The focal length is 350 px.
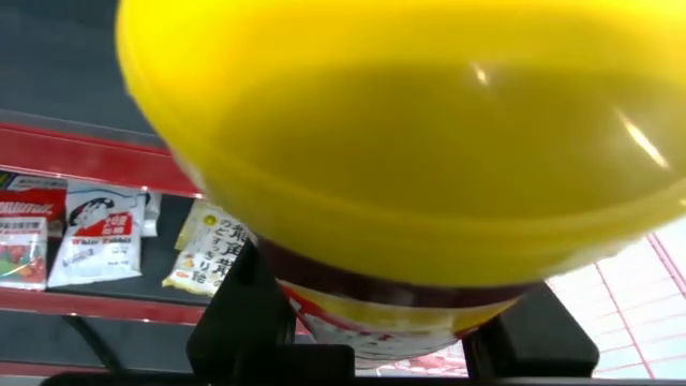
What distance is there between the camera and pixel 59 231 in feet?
2.04

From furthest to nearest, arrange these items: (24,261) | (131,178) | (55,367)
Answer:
(55,367) > (24,261) > (131,178)

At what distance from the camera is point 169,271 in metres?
0.64

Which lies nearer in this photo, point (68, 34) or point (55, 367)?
point (68, 34)

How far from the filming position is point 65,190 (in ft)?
2.13

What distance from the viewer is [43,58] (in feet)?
1.08

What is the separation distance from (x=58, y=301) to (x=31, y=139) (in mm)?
468

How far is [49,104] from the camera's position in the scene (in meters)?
0.30

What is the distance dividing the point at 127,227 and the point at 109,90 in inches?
15.43

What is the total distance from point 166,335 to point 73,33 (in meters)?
0.81

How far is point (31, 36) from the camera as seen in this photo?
0.34 meters

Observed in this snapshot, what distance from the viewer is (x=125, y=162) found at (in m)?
0.29

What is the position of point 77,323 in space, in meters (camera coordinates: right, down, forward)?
(-0.659, 0.336, 0.906)

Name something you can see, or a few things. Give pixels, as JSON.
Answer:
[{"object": "yellow lid", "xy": [407, 139]}]

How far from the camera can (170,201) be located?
71.3 cm

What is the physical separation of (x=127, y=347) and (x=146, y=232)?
0.46 meters

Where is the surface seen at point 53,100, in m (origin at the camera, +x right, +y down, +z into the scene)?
(-0.238, -0.075, 0.300)

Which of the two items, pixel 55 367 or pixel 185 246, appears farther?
pixel 55 367
